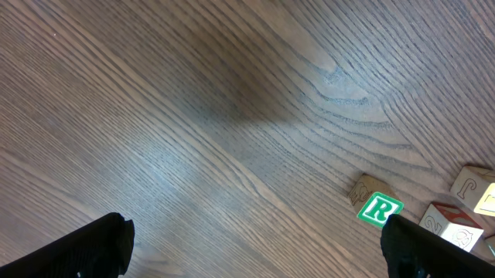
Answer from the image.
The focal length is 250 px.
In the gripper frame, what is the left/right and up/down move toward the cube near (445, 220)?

177 millimetres to the right, 91 millimetres down

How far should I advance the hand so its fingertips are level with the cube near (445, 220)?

97 millimetres

